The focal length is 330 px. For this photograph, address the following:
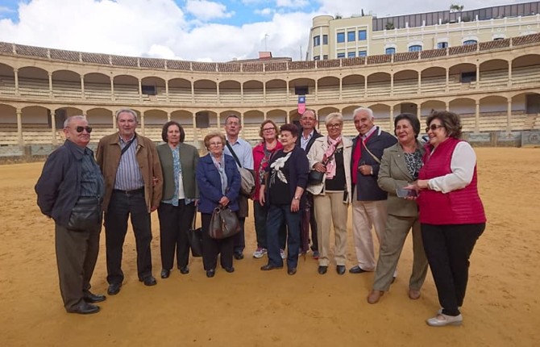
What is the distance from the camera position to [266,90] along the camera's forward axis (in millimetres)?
34719

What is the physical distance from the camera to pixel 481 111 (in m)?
29.2

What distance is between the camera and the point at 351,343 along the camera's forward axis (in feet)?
8.56

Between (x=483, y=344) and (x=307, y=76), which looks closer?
(x=483, y=344)

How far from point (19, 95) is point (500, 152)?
32838 mm

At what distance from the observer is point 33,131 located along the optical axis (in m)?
26.2

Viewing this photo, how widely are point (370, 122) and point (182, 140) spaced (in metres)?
2.32

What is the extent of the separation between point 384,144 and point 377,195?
59cm

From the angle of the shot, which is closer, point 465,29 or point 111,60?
point 111,60

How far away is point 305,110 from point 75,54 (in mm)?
30068

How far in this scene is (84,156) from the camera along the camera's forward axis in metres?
3.12

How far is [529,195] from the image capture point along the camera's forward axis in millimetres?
8633

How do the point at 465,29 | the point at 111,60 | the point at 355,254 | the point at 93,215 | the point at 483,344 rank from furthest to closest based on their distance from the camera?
the point at 465,29, the point at 111,60, the point at 355,254, the point at 93,215, the point at 483,344

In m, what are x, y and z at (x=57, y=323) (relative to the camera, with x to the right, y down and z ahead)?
(-1.97, 1.39, 3.02)

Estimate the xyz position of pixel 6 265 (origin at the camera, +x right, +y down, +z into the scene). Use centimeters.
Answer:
(-376, 131, 464)

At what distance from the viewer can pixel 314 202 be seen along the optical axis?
13.5 feet

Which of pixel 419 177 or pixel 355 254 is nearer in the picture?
pixel 419 177

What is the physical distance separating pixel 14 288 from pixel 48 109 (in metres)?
28.4

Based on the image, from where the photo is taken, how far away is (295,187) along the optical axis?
3967 millimetres

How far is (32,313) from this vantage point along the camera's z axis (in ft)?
10.6

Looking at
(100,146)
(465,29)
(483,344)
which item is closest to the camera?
(483,344)

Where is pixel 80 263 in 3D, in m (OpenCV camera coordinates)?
(-1.80, 0.85, 3.10)

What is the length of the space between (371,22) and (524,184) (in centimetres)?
3534
